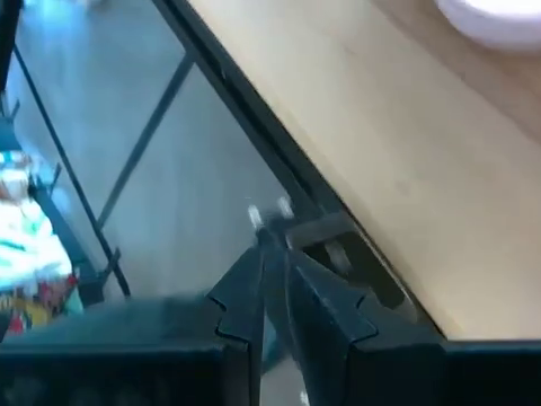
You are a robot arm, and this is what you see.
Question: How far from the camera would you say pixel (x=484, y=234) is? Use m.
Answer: 0.138 m

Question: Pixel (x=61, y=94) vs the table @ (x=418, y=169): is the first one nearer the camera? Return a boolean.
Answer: false

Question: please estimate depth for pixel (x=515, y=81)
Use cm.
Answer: 12.7 cm

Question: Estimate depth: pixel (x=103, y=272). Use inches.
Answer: 77.8 in

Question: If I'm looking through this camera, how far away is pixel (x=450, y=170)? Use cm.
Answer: 14.3 cm

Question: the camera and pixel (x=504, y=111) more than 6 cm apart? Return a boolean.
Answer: true

